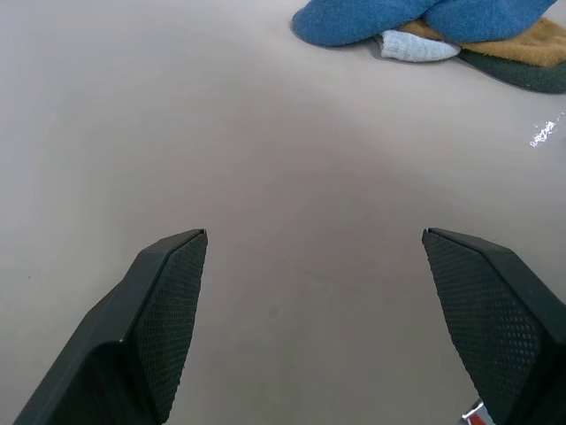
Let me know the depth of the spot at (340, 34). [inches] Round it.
~10 in
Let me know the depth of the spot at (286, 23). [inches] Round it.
~11 in
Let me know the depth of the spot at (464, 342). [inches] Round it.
~3 in
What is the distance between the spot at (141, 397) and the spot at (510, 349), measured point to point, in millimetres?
~68 mm
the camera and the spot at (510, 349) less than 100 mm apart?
yes
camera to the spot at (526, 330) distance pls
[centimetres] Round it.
~6 cm
